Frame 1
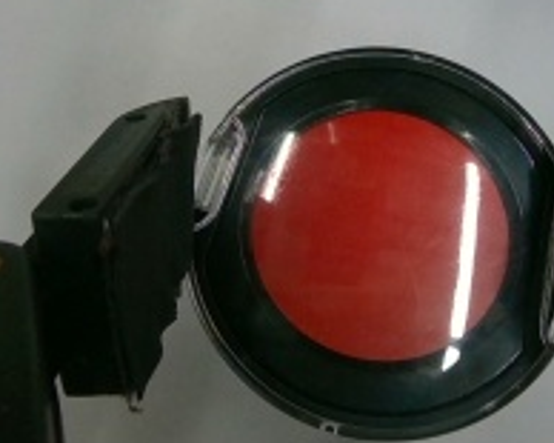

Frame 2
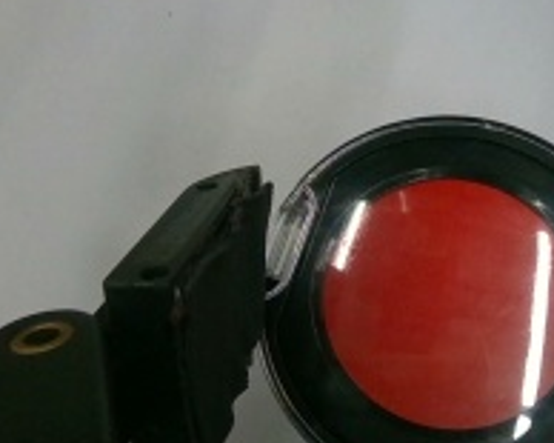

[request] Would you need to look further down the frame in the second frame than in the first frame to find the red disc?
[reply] yes
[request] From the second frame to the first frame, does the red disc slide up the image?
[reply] yes
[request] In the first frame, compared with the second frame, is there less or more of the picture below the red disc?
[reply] more
